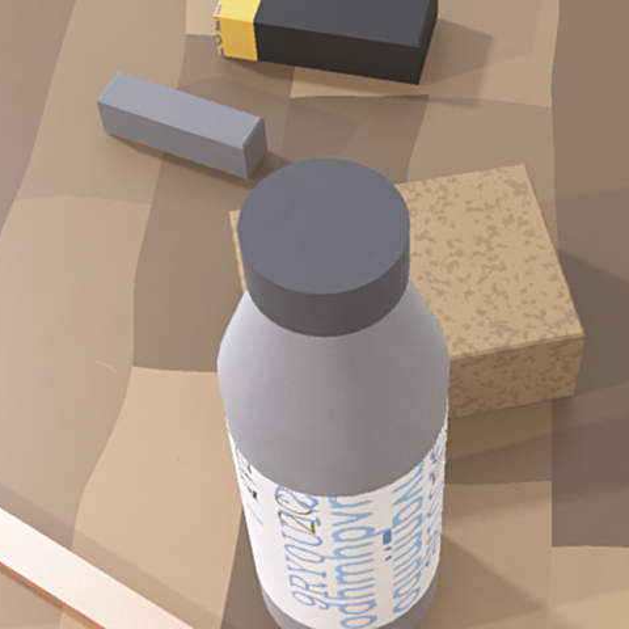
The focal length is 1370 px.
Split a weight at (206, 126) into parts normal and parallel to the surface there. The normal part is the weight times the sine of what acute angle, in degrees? 89
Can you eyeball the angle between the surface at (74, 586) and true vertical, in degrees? 90
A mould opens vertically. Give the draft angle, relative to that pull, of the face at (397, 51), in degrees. 0
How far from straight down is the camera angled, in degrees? 35
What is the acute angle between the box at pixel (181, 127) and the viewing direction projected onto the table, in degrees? 61
